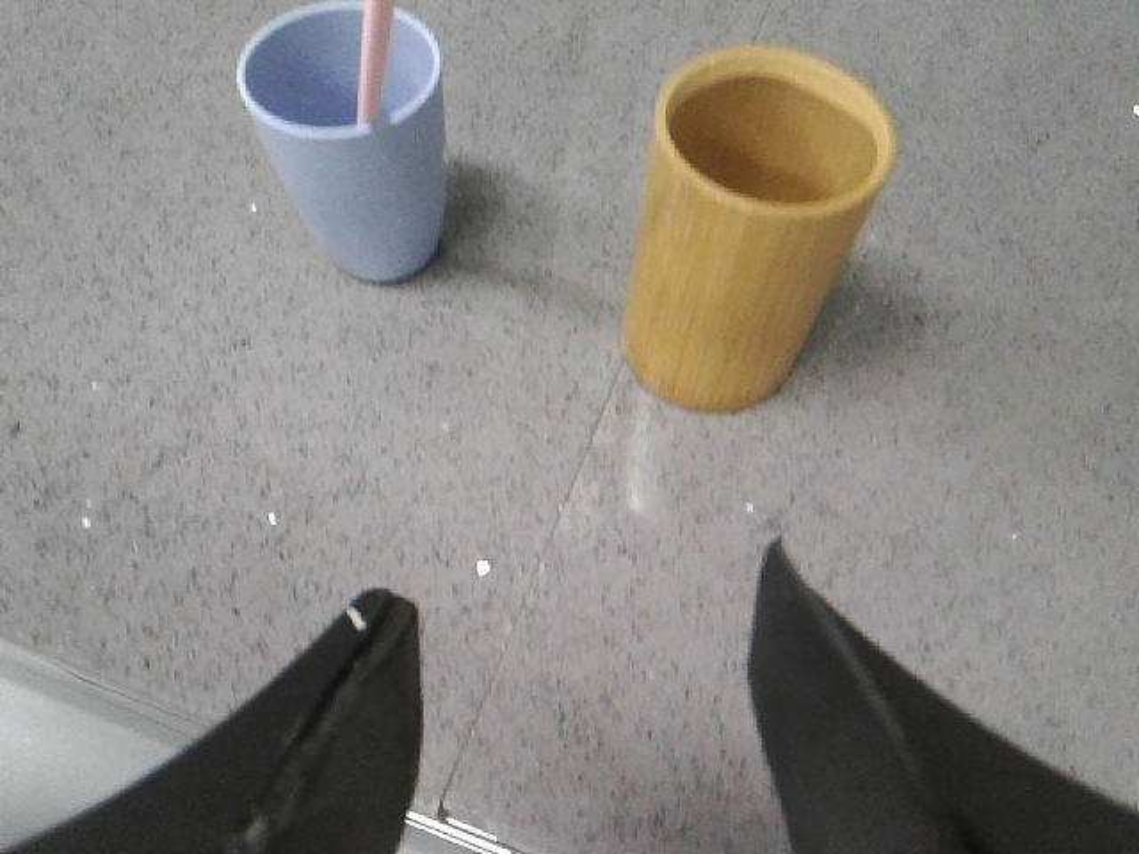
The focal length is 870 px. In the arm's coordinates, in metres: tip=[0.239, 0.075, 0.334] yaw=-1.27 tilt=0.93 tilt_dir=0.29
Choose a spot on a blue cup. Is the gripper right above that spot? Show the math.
Blue cup: pixel (365, 185)
Spot straight below the gripper: (582, 850)
Error right in the image ≈ -0.081 m
Error up in the image ≈ 0.227 m
Image right, in the arm's axes = (cos(yaw), sin(yaw)) = (cos(-1.27), sin(-1.27)) = (0.296, -0.955)
Image up, in the arm's axes = (-sin(yaw), cos(yaw)) = (0.955, 0.296)
Move = error right · image right + error up · image up = -0.081 · (0.296, -0.955) + 0.227 · (0.955, 0.296) = (0.193, 0.145) m
Goal = tip + move = (0.239, 0.075) + (0.193, 0.145) = (0.432, 0.220) m
Length of the move = √(0.193² + 0.145²) = 0.241 m
Lined up (within 0.02 m)? 0.241 ≥ 0.02, so no
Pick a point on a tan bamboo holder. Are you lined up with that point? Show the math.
Tan bamboo holder: pixel (773, 143)
Spot straight below the gripper: (582, 850)
Error right in the image ≈ 0.080 m
Error up in the image ≈ 0.236 m
Image right, in the arm's axes = (cos(yaw), sin(yaw)) = (cos(-1.27), sin(-1.27)) = (0.296, -0.955)
Image up, in the arm's axes = (-sin(yaw), cos(yaw)) = (0.955, 0.296)
Move = error right · image right + error up · image up = 0.080 · (0.296, -0.955) + 0.236 · (0.955, 0.296) = (0.249, -0.007) m
Goal = tip + move = (0.239, 0.075) + (0.249, -0.007) = (0.488, 0.068) m
Length of the move = √(0.249² + (-0.007)²) = 0.249 m
Lined up (within 0.02 m)? 0.249 ≥ 0.02, so no
